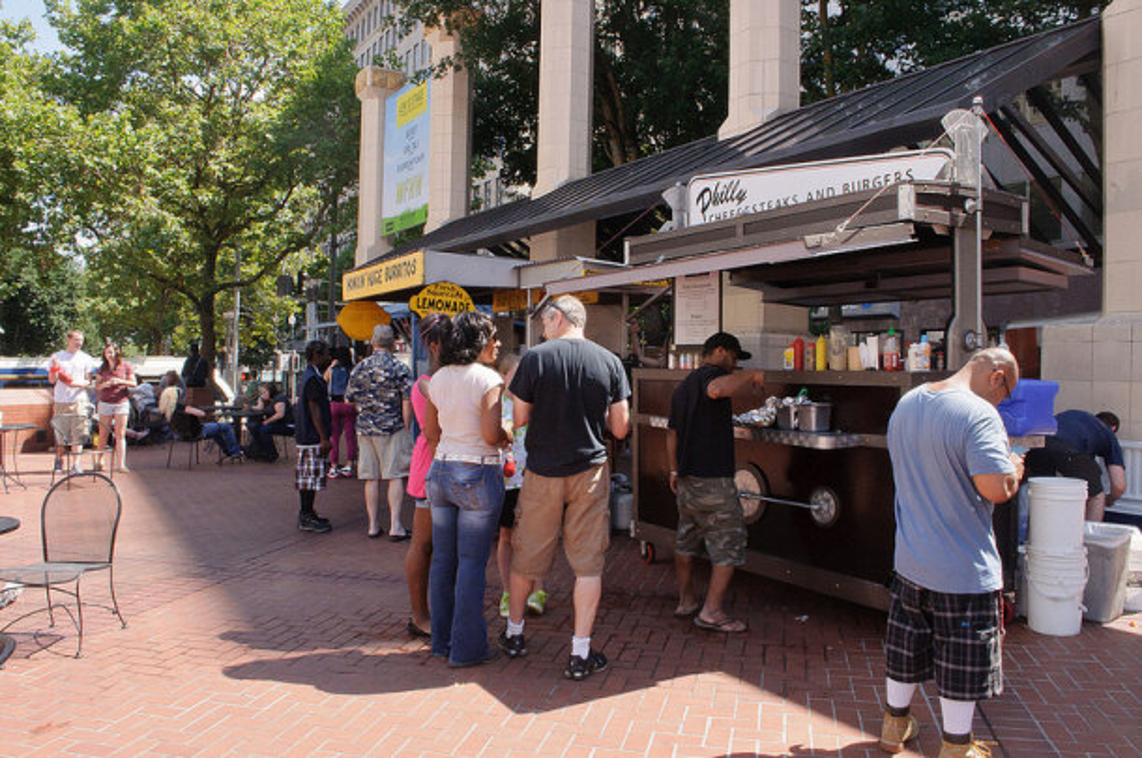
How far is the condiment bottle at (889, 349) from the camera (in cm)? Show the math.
Endpoints: (890, 328), (890, 371)
Real size ≈ 26.7 cm
Size in the image = 371 − 328 = 43 px
Focal length ≈ 810 px
Distance from the camera = focal length × real size ÷ size in the image = 810 × 26.7 ÷ 43 = 503.0 cm
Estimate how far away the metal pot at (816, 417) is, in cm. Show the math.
Endpoints: (796, 416), (832, 416)
Real size ≈ 22.0 cm
Size in the image = 832 − 796 = 36 px
Distance from the camera = focal length × real size ÷ size in the image = 810 × 22.0 ÷ 36 = 495.0 cm
